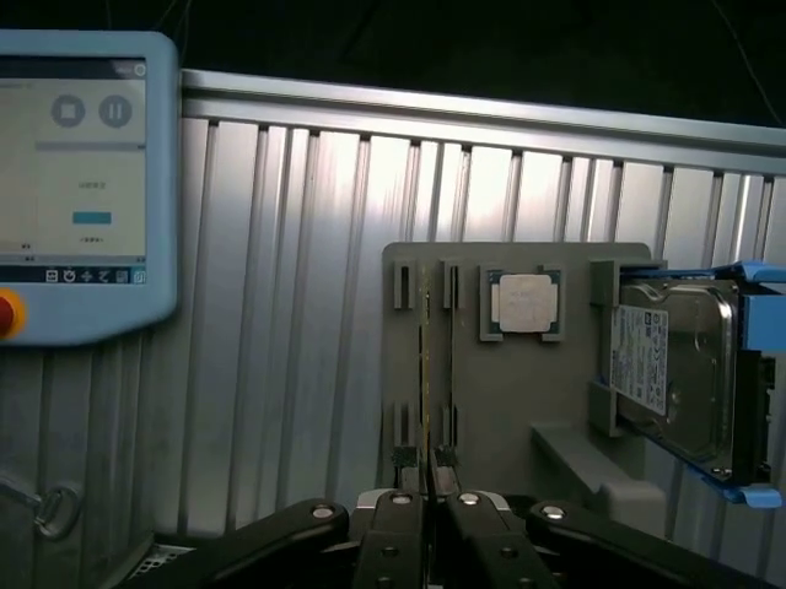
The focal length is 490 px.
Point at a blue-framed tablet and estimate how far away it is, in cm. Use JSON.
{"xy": [89, 97], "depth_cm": 34.6}
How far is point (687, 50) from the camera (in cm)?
115.1
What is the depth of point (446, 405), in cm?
37.1
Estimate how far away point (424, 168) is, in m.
0.377
